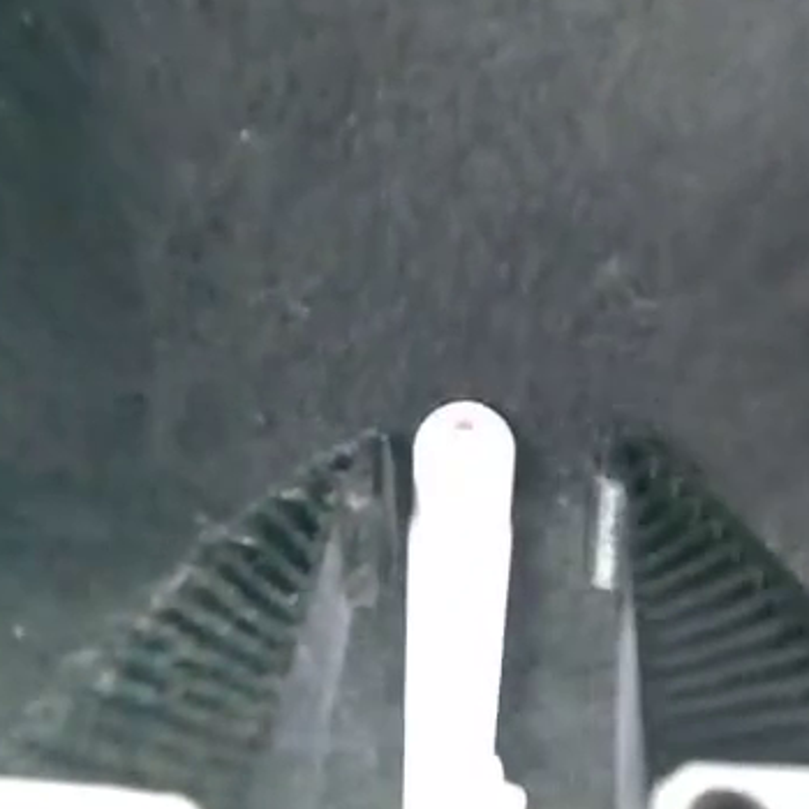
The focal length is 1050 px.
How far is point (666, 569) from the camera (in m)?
0.10
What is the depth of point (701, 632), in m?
0.10
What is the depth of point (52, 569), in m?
0.14
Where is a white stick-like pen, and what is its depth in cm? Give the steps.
Location: (454, 627)
Opposite edges: (405, 652), (502, 652)
Apparent span = 502 − 405 = 97 px
Real span ≈ 1.3 cm
Distance from the camera = focal length × real span ÷ apparent span = 1050 × 1.3 ÷ 97 = 14.1 cm
